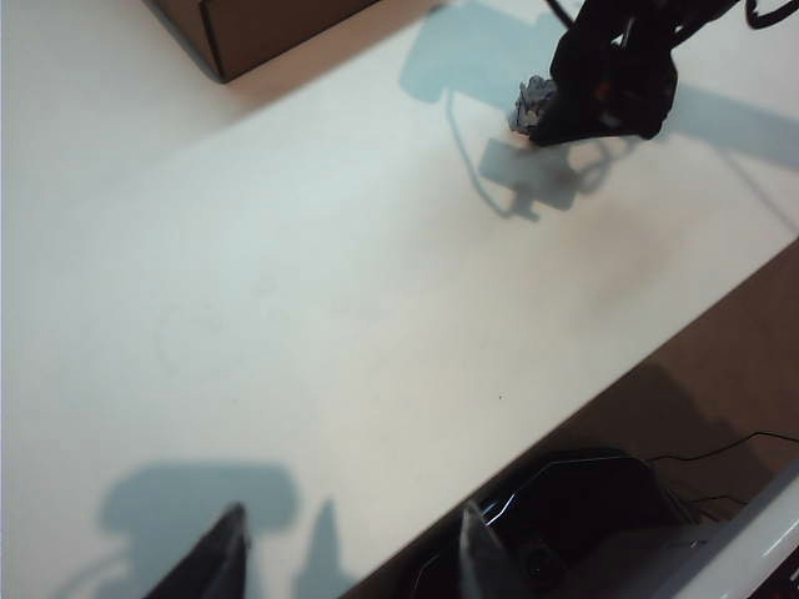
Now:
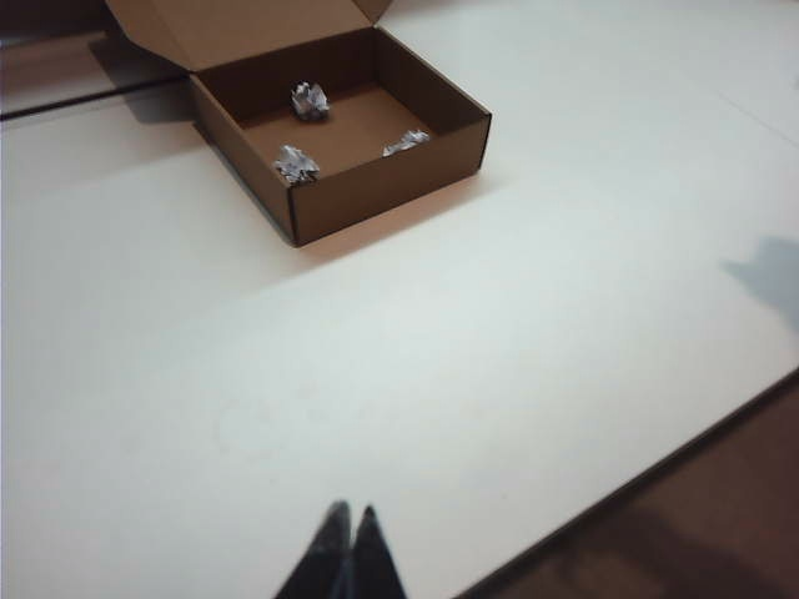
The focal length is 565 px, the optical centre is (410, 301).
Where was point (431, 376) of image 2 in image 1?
[410, 253]
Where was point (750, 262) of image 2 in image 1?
[778, 82]
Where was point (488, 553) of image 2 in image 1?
[483, 453]
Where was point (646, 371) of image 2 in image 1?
[655, 230]
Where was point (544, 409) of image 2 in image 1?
[541, 285]
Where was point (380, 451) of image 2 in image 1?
[357, 349]
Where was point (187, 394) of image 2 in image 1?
[114, 296]
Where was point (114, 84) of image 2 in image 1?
out of view
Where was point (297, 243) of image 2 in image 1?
[223, 78]
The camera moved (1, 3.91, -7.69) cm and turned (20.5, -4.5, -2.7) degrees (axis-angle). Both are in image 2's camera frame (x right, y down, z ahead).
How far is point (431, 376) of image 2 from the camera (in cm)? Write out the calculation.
Match in image 1: (410, 253)
Lens distortion: small
With the camera's turn undone = (410, 253) rotated by (-20.5, 4.5, 2.7) degrees = (453, 461)
Disparity in y = 461 - 376 = 85 px
Pixels from centre = 461 - 301 = 160 px
Depth = (focal length × move down - pixels from centre × move ahead) / disparity = (565 × 3.91 - 160 × (-7.69)) / 85 = (2209.15 - (-1230.4)) / 85 = 3439.55 / 85 = 40.5 cm
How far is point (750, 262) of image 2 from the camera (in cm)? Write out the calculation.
Match in image 1: (778, 82)
Lens distortion: small
With the camera's turn undone = (778, 82) rotated by (-20.5, 4.5, 2.7) degrees = (823, 306)
Disparity in x = 823 - 750 = 73 px
Pixels from centre = 823 - 410 = 413 px
Depth = (focal length × move right - pixels from centre × move ahead) / disparity = (565 × 1 - 413 × (-7.69)) / 73 = (565 - (-3175.97)) / 73 = 3740.97 / 73 = 51.2 cm
